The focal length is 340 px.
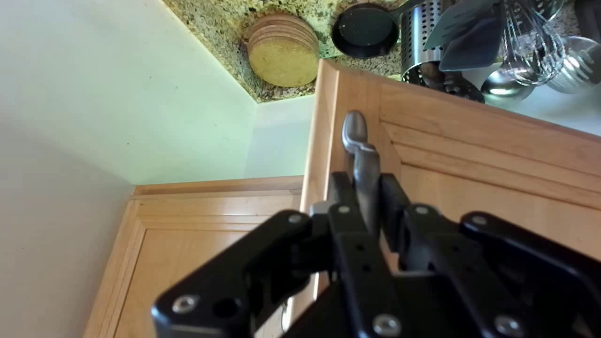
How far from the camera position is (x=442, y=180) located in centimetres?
19.7

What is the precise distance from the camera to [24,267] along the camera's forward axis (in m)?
0.471

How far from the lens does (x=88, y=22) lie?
0.570 m

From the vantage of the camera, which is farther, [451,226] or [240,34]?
[240,34]

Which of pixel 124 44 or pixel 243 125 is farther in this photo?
pixel 243 125

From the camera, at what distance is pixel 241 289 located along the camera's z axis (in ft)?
0.293

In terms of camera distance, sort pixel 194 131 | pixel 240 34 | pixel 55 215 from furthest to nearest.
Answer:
pixel 240 34, pixel 194 131, pixel 55 215

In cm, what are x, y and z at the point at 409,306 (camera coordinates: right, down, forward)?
(2.6, 3.4, 8.5)

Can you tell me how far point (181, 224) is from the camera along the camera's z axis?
1.698 ft

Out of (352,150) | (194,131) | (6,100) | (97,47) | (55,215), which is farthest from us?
(194,131)

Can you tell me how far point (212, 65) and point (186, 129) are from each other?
0.196 m

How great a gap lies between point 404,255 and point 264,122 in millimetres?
892

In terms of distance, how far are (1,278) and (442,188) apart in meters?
0.550

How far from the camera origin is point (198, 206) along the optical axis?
505 mm

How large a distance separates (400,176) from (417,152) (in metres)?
0.019

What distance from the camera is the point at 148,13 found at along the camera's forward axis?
68.0 centimetres

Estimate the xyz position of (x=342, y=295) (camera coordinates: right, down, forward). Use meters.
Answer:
(0.010, 0.032, 0.087)

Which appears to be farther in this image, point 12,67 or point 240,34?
point 240,34

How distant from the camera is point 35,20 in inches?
19.66

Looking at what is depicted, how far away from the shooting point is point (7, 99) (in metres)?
0.465

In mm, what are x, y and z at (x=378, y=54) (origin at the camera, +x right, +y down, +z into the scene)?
(191, -291, 867)

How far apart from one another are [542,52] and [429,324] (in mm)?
644

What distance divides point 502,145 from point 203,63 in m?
0.749
